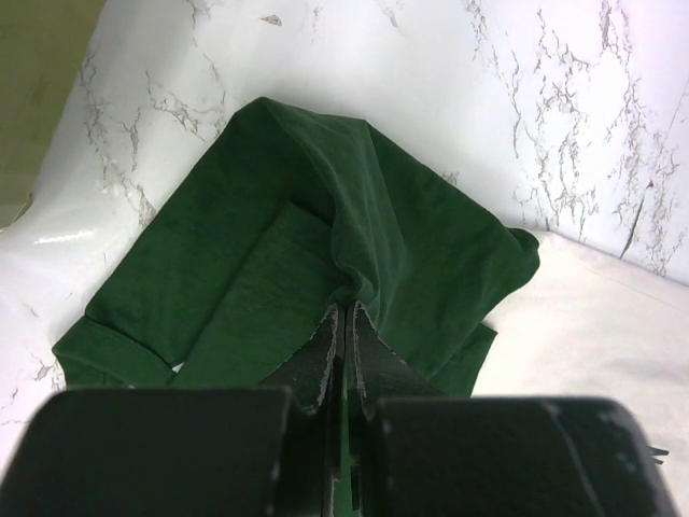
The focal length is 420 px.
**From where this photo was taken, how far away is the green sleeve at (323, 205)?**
Around 27.5 cm

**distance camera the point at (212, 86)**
Around 25.7 cm

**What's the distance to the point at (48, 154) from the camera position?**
Around 24.8 cm

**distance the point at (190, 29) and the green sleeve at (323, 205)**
Around 13.1 cm

